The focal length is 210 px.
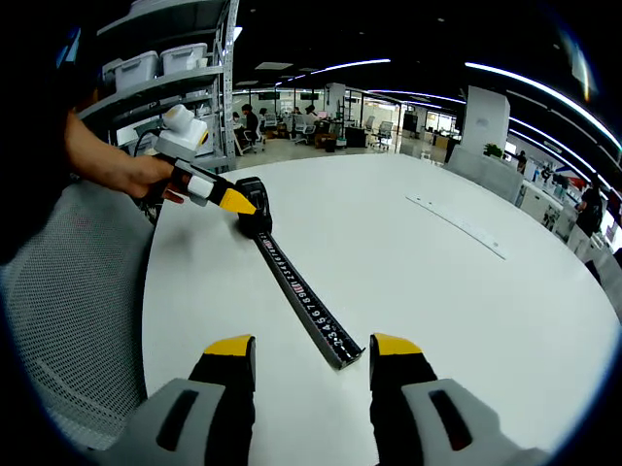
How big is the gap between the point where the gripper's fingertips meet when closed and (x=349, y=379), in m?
0.07

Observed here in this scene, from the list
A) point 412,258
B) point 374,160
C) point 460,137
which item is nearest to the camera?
point 412,258

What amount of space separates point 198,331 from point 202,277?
3.37 inches

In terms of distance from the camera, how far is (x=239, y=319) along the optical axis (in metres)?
0.20

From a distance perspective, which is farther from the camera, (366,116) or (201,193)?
(366,116)

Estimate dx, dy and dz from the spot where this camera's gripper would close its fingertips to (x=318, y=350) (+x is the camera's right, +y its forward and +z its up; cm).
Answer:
(-0.1, 4.8, -4.3)

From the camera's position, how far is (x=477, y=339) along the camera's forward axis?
0.541 ft

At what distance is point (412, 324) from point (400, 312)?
0.069 ft

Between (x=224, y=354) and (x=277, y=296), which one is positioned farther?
(x=277, y=296)

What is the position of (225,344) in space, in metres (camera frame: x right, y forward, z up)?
(-0.045, 0.088, -0.053)

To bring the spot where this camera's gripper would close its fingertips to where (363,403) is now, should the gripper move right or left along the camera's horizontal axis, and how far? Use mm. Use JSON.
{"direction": "right", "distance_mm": 38}

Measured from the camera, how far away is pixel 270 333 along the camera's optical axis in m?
0.19

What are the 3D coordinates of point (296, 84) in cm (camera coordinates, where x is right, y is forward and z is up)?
(-54.9, 500.3, 478.7)

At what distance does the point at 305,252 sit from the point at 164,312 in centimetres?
21.0

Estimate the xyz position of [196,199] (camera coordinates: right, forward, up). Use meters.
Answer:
(-0.168, 0.254, 0.058)

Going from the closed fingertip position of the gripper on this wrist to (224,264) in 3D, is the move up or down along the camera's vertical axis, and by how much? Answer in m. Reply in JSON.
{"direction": "up", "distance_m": 0.027}

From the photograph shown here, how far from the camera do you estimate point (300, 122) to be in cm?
453.4

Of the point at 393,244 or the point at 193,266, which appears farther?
the point at 393,244

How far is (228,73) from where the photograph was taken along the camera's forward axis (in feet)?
2.35

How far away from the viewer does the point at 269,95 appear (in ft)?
16.43

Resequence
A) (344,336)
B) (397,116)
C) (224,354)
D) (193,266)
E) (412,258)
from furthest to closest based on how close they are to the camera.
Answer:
(397,116) → (412,258) → (193,266) → (344,336) → (224,354)

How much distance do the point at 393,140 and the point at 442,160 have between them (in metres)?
1.53

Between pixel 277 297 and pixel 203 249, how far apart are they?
0.513ft

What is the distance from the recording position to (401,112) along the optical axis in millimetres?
4984

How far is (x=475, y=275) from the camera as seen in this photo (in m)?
0.25

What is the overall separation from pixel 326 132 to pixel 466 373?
17.070ft

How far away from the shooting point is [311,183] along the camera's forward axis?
1.733 ft
